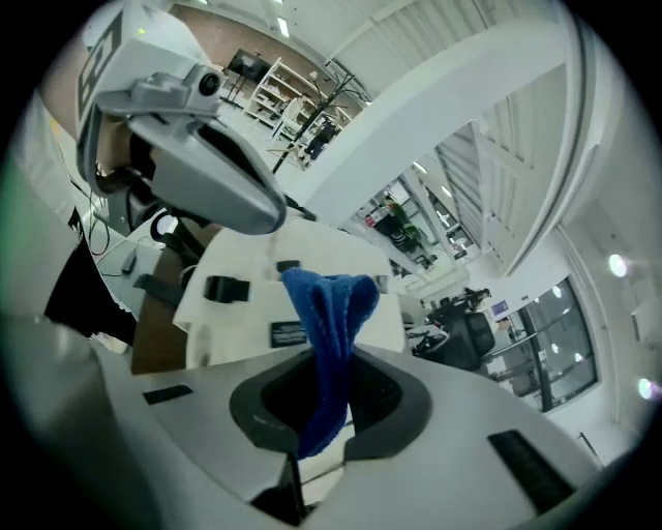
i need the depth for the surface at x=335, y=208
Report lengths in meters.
0.644 m
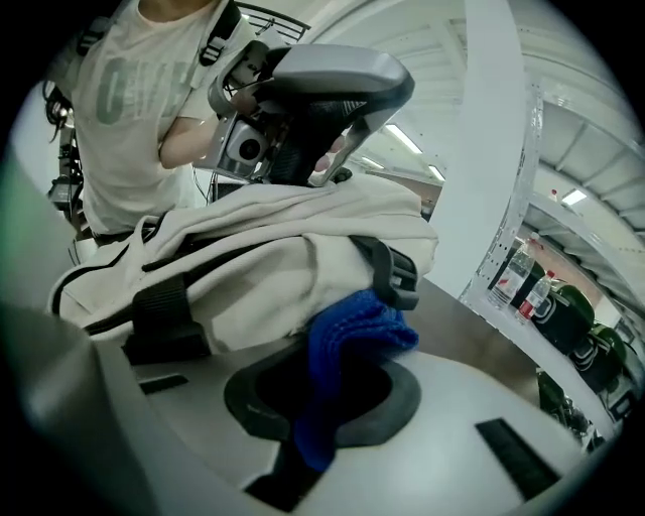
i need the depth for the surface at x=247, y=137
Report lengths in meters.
0.087 m
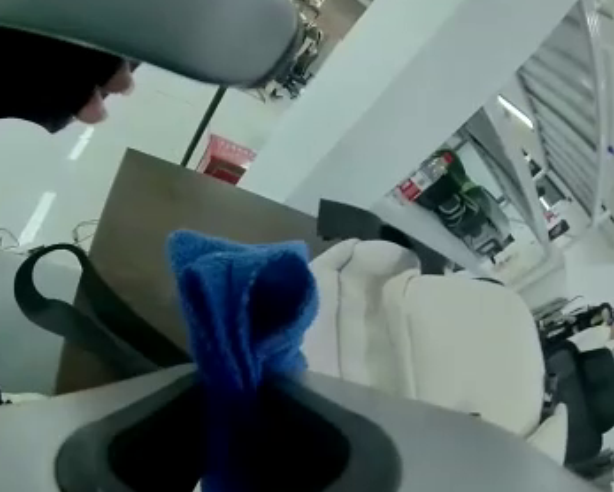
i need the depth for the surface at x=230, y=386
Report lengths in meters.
0.083 m
